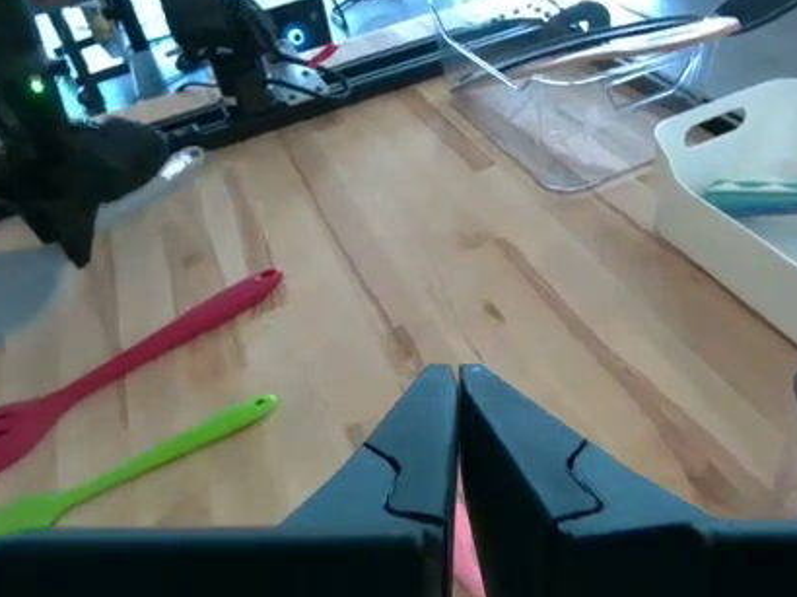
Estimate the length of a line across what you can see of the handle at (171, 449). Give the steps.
Real size ≈ 14.3 cm
Edge pixels: (61, 505), (276, 397)
Apparent size = √((276 - 61)² + (505 - 397)²) = 241 px
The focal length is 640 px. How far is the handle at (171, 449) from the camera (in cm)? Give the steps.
Depth = focal length · real size / apparent size = 640 · 14.3 / 241 = 38.0 cm
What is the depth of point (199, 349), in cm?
46.7
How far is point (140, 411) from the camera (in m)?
0.430
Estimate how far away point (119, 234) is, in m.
0.593
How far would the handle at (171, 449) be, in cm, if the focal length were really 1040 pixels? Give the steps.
Depth = focal length · real size / apparent size = 1040 · 14.3 / 241 = 61.7 cm
